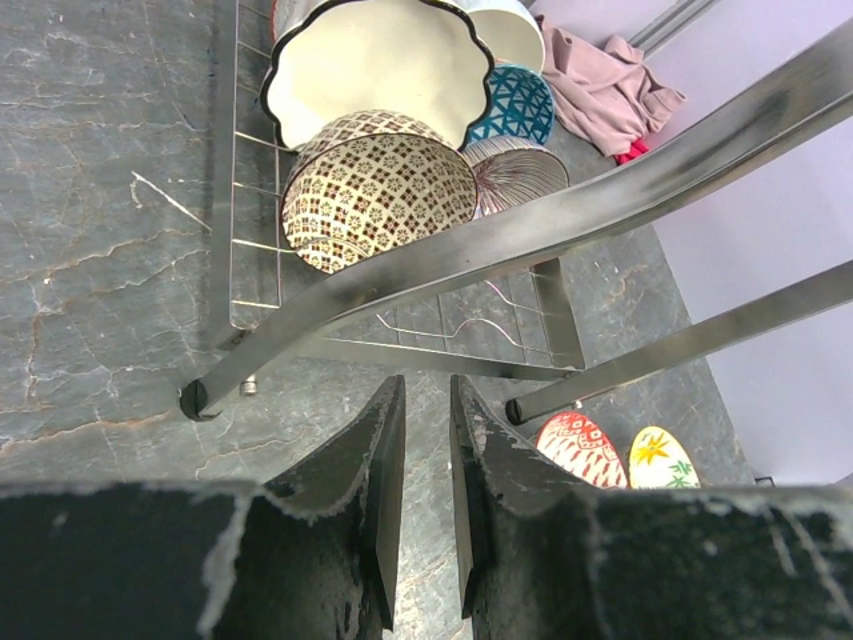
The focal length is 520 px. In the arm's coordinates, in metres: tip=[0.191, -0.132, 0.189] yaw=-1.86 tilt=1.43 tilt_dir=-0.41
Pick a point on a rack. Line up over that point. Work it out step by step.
Rack: at (763, 120)
Spot straight below the gripper: (211, 489)
Offset right in the picture ≈ 0.037 m
Offset up in the picture ≈ 0.053 m
Picture right, in the arm's axes = (cos(yaw), sin(yaw)) = (cos(-1.86), sin(-1.86)) = (-0.285, -0.958)
Picture up, in the arm's axes = (-sin(yaw), cos(yaw)) = (0.958, -0.285)
Move = offset right × picture right + offset up × picture up = 0.037 × (-0.285, -0.958) + 0.053 × (0.958, -0.285) = (0.040, -0.051) m
Target = tip + move = (0.191, -0.132) + (0.040, -0.051) = (0.231, -0.183) m
Distance to move = √(0.040² + (-0.051)²) = 0.065 m
Lined up before the move (within 0.02 m)? 0.065 ≥ 0.02, so no
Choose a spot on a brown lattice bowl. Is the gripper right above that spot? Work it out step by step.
Brown lattice bowl: at (377, 183)
Spot straight below the gripper: (211, 489)
Offset right in the picture ≈ 0.030 m
Offset up in the picture ≈ 0.158 m
Picture right, in the arm's axes = (cos(yaw), sin(yaw)) = (cos(-1.86), sin(-1.86)) = (-0.285, -0.958)
Picture up, in the arm's axes = (-sin(yaw), cos(yaw)) = (0.958, -0.285)
Move = offset right × picture right + offset up × picture up = 0.030 × (-0.285, -0.958) + 0.158 × (0.958, -0.285) = (0.143, -0.074) m
Target = tip + move = (0.191, -0.132) + (0.143, -0.074) = (0.334, -0.206) m
Distance to move = √(0.143² + (-0.074)²) = 0.161 m
Lined up (within 0.02 m)? 0.161 ≥ 0.02, so no
